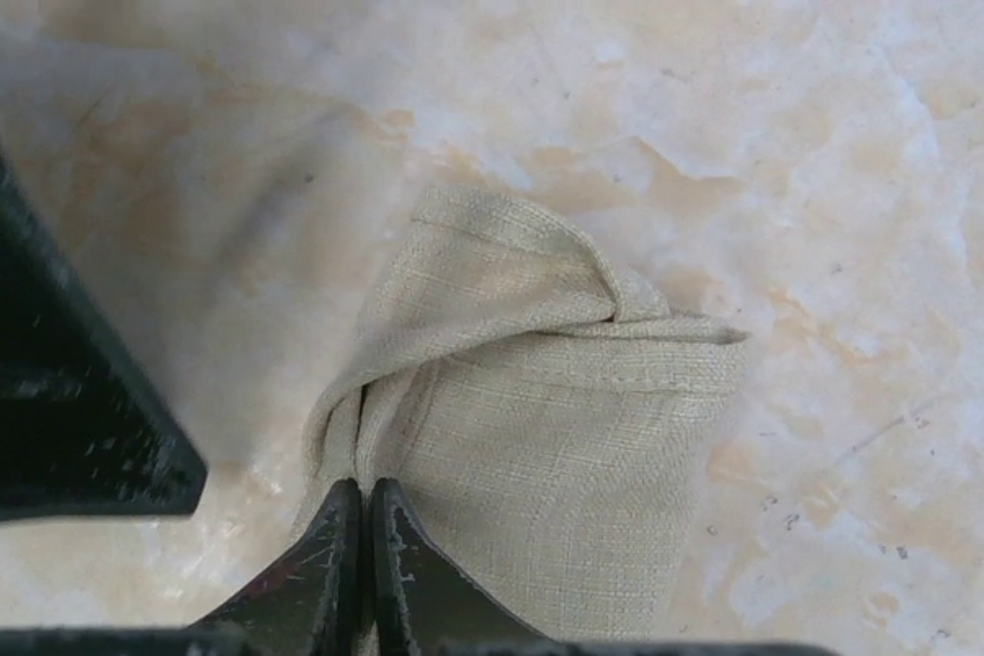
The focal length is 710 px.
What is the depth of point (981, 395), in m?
0.17
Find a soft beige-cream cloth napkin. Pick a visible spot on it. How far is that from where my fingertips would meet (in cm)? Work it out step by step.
Where the fingertips would meet: pixel (370, 495), depth ~ 14.9 cm
Soft beige-cream cloth napkin: pixel (530, 396), depth ~ 16.6 cm
Forward = object depth - fingertip depth = 16.6 - 14.9 = 1.7 cm
Right of the fingertips ~ 3.7 cm
Down from the fingertips ~ -2.1 cm
Straight-line distance = sqrt(forward**2 + right**2 + down**2) = sqrt(1.7**2 + 3.7**2 + (-2.1)**2) = 4.6 cm
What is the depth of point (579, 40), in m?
0.17
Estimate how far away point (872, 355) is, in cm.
16.9
